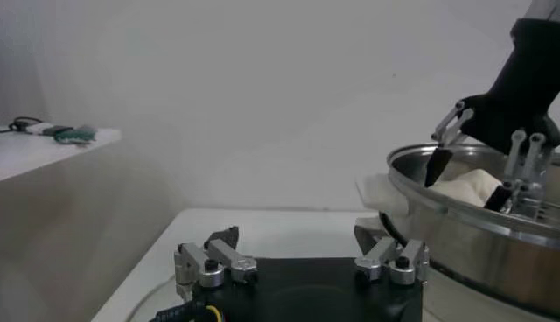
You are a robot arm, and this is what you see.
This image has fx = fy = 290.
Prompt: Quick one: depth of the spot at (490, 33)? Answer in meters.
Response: 0.588 m.

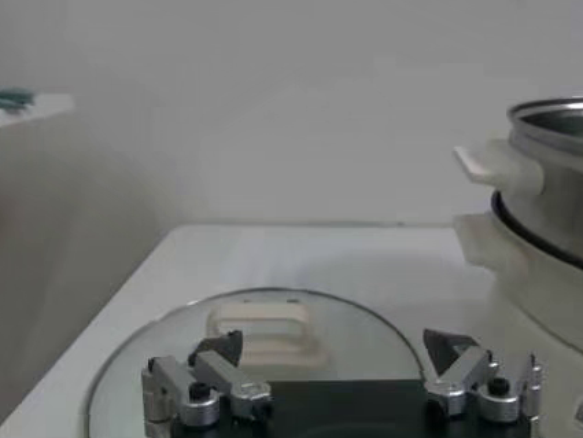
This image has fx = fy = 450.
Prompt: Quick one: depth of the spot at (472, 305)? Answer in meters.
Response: 0.489 m.

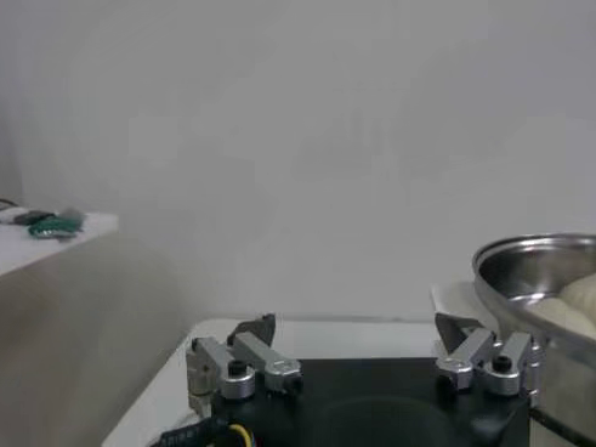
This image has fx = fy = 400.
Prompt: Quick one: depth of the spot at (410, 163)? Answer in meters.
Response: 0.636 m.

